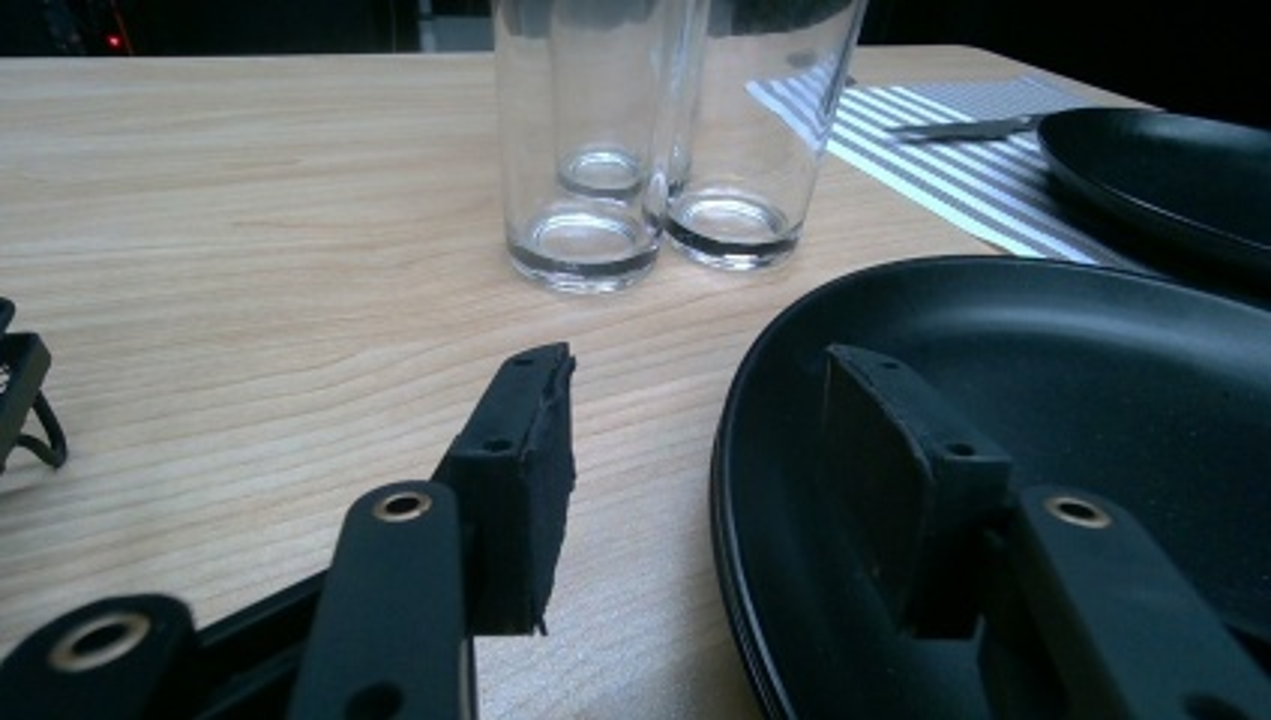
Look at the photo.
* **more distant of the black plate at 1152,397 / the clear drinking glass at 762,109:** clear drinking glass
